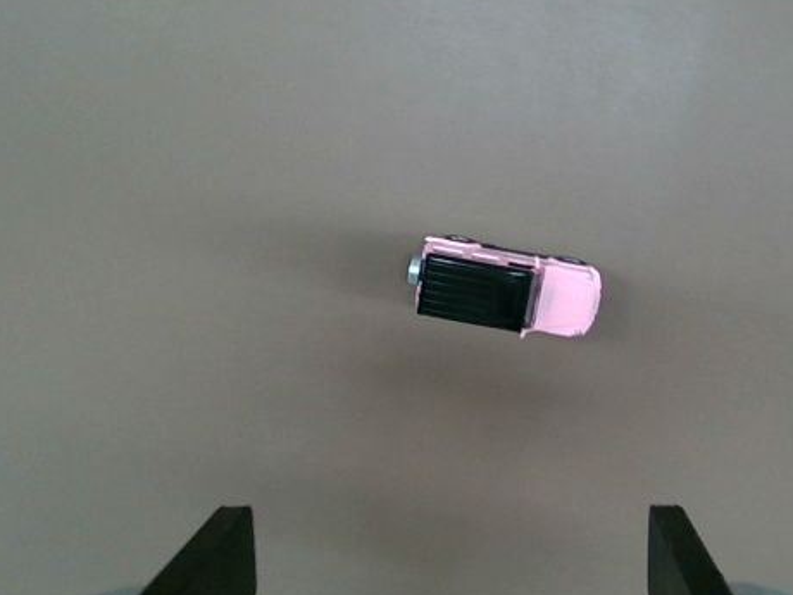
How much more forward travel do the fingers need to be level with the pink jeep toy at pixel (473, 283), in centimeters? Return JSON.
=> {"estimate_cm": 27.6}
